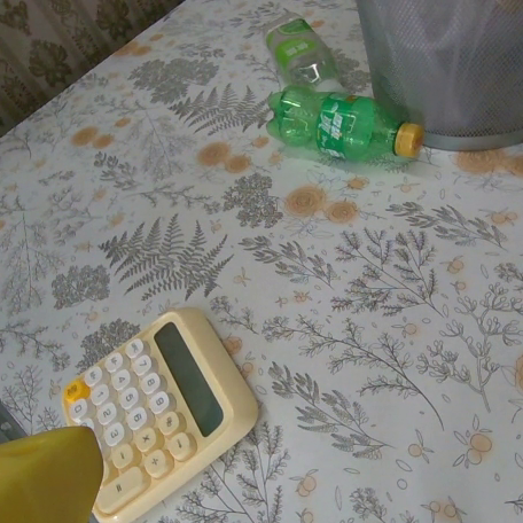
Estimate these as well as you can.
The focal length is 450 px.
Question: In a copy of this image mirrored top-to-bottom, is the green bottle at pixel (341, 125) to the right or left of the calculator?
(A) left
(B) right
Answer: B

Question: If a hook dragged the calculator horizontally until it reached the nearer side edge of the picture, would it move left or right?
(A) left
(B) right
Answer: A

